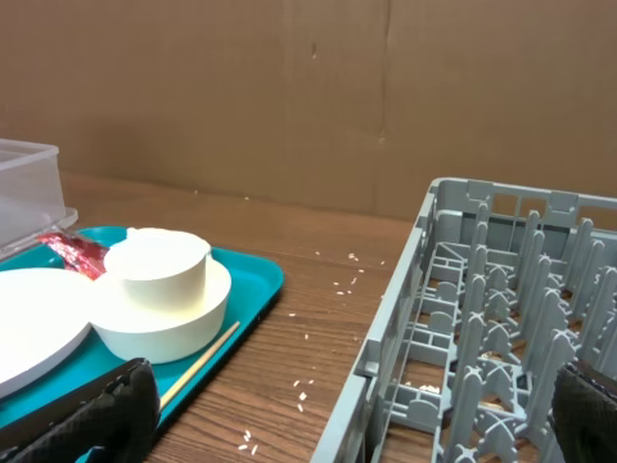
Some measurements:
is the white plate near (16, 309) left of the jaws yes
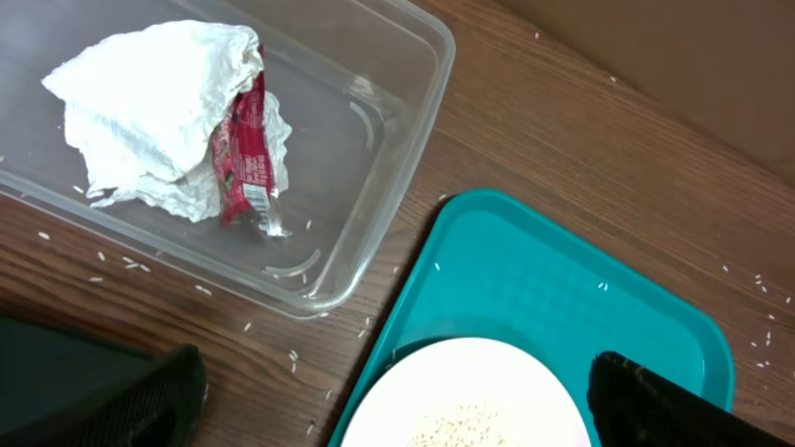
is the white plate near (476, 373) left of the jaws no
